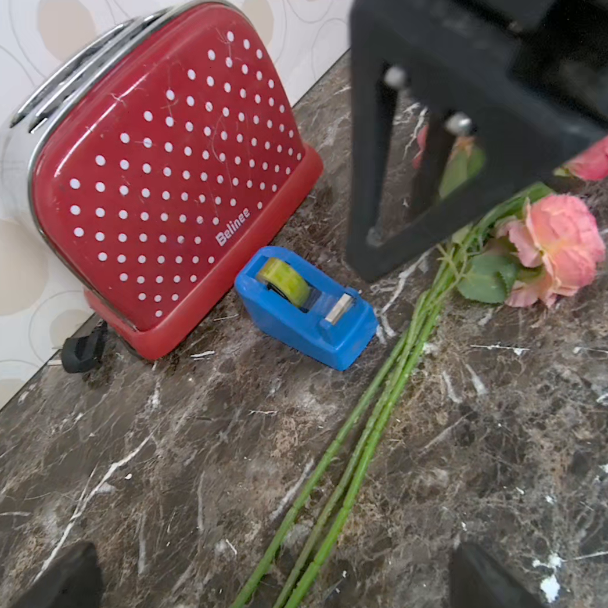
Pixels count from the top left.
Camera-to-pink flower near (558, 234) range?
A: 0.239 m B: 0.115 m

A

